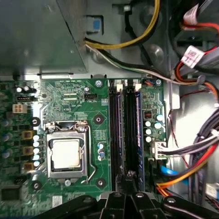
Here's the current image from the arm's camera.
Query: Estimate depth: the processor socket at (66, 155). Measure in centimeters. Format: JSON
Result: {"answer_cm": 20.9}
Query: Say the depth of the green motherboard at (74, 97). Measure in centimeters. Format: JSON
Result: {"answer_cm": 21.8}
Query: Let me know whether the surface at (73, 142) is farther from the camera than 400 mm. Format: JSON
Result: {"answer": false}
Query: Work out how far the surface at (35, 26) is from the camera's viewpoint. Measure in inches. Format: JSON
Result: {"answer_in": 4.3}
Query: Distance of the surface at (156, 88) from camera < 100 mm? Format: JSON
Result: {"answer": false}
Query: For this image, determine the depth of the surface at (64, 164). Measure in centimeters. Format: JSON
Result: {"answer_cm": 20.9}
